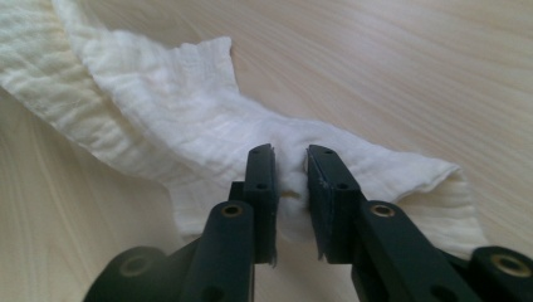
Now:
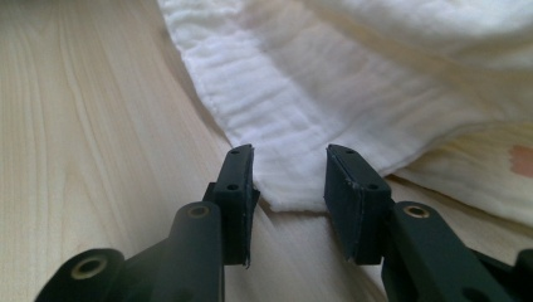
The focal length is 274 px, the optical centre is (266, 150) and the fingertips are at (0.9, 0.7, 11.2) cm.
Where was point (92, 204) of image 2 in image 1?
[70, 268]
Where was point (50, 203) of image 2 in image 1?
[38, 273]
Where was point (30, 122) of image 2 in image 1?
[15, 211]
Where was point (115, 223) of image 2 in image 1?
[87, 279]
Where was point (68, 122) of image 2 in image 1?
[45, 206]
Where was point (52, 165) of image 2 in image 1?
[36, 243]
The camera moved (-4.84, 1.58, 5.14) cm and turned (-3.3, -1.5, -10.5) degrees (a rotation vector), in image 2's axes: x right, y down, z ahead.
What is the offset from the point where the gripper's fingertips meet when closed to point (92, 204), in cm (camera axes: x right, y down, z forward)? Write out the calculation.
Same point in image 1: (70, 268)
Lens distortion: small
With the camera's turn undone = (70, 268) rotated by (3.3, 1.5, 10.5) degrees = (68, 213)
Shift in x = 68 - 92 = -24 px
Pixels from centre = 68 - 266 = -198 px
Depth = (focal length × move right - pixels from centre × move ahead) / shift = (274 × (-4.84) - (-198) × 5.14) / (-24) = (-1326.16 - (-1017.72)) / (-24) = -308.44 / (-24) = 12.9 cm
Right of the camera = (x - centre x) × depth / focal length = (92 - 266) × 12.9 / 274 = -8.2 cm
Down from the camera = (y - centre y) × depth / focal length = (204 - 150) × 12.9 / 274 = 2.5 cm
Offset = (right, down, depth) - fingertips = (-8.2, 2.5, 12.9) - (0.9, 0.7, 11.2) = (-9.1, 1.8, 1.7) cm
Between the fingers? no
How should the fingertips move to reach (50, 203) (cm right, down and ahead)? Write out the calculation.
Same point in image 1: (38, 273)
Lens distortion: small
With the camera's turn undone = (38, 273) rotated by (3.3, 1.5, 10.5) degrees = (38, 211)
Shift in x = 38 - 50 = -12 px
Pixels from centre = 38 - 266 = -228 px
Depth = (focal length × move right - pixels from centre × move ahead) / shift = (274 × (-4.84) - (-228) × 5.14) / (-12) = (-1326.16 - (-1171.92)) / (-12) = -154.24 / (-12) = 12.9 cm
Right of the camera = (x - centre x) × depth / focal length = (50 - 266) × 12.9 / 274 = -10.2 cm
Down from the camera = (y - centre y) × depth / focal length = (203 - 150) × 12.9 / 274 = 2.5 cm
Offset = (right, down, depth) - fingertips = (-10.2, 2.5, 12.9) - (0.9, 0.7, 11.2) = (-11.1, 1.8, 1.7) cm
Between the fingers? no
